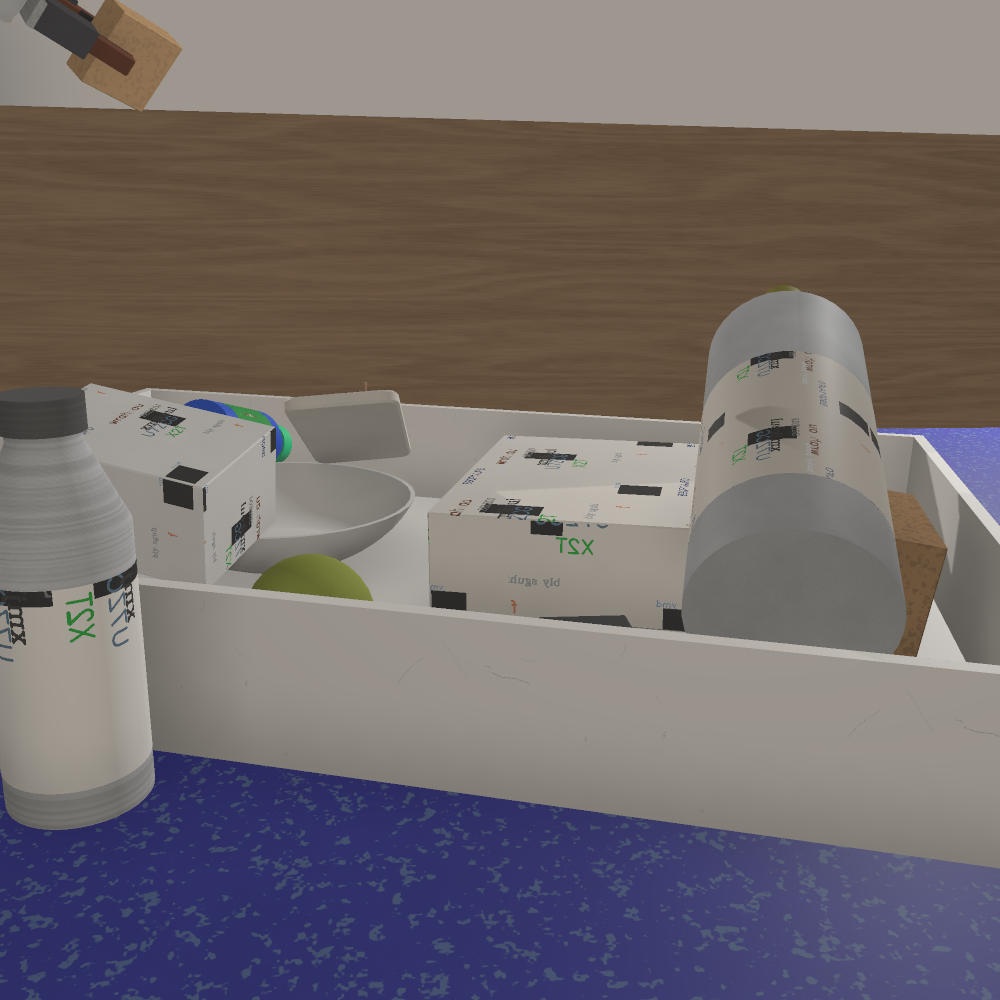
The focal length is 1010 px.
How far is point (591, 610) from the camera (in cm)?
55.3
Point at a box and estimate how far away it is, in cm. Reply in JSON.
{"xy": [567, 531], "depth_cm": 54.4}
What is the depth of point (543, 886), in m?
0.35
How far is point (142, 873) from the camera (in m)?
0.35
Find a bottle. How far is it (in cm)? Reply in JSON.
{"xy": [67, 623], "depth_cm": 35.5}
